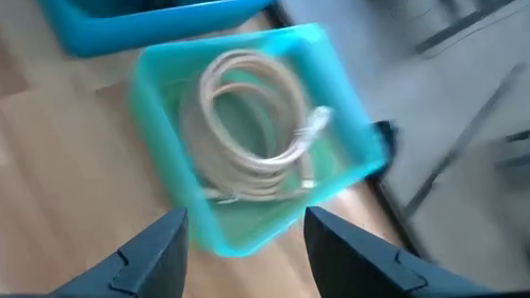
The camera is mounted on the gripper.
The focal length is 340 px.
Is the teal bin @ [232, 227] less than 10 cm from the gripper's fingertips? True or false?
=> false
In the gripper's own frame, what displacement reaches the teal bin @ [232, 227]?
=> right 0.2 cm, down 12.9 cm, forward 20.5 cm
